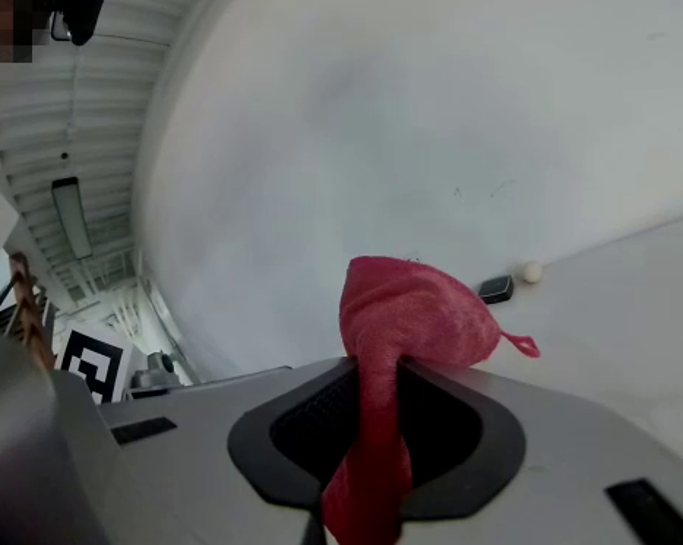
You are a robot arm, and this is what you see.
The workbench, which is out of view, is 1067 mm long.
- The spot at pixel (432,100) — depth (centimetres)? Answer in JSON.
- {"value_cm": 31.6}
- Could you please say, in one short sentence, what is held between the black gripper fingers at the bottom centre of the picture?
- It is a red cloth with a small hanging loop.
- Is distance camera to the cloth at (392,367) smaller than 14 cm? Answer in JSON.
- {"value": true}
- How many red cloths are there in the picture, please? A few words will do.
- Just one red cloth.
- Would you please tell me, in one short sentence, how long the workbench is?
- The workbench is 1067 mm long.
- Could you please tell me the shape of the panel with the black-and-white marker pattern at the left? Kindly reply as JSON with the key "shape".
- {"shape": "square"}
